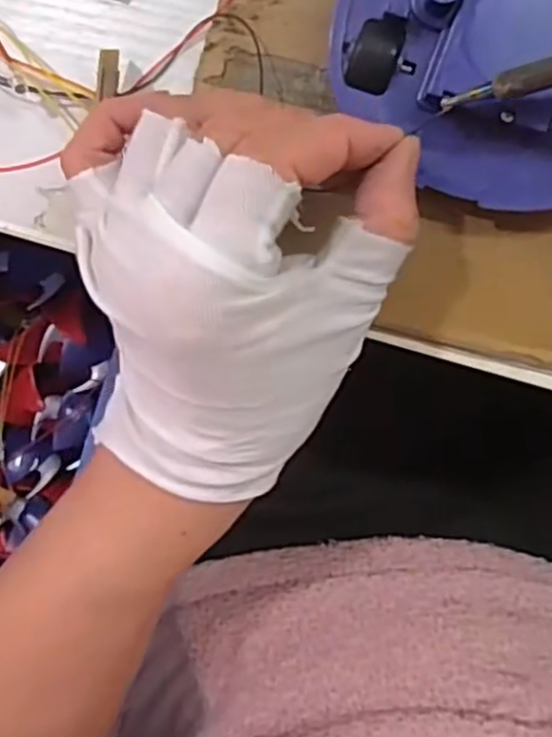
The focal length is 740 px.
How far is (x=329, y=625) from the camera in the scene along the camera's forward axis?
32.5 centimetres

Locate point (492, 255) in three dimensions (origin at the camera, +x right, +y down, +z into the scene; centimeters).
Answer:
(7.1, -3.8, 24.2)

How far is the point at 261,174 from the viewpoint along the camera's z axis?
0.588 feet

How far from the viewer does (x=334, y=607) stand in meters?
0.326

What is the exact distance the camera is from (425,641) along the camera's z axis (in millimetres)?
313

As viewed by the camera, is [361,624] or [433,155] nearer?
[433,155]

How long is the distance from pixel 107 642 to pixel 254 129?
7.06 inches

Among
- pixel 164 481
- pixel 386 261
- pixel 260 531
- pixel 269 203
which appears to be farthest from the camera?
pixel 260 531

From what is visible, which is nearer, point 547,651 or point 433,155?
point 433,155

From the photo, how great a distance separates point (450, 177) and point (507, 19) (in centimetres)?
4.9

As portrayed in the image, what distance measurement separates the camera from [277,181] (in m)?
0.181

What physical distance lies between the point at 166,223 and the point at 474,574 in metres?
0.218

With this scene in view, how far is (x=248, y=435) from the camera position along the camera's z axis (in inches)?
8.40

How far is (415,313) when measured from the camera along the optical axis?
246 millimetres

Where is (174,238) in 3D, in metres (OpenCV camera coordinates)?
(-0.025, -0.033, 0.182)

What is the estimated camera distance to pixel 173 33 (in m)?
0.244

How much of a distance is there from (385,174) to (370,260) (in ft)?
0.080

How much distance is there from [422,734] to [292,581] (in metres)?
0.075

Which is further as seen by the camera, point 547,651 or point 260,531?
point 260,531

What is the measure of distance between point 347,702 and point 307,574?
1.89 inches

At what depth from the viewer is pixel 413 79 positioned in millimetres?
221

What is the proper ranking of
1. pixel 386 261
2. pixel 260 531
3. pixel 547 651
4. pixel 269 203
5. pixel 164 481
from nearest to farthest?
pixel 269 203 < pixel 386 261 < pixel 164 481 < pixel 547 651 < pixel 260 531

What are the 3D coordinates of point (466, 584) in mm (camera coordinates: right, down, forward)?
(78, 85, 327)
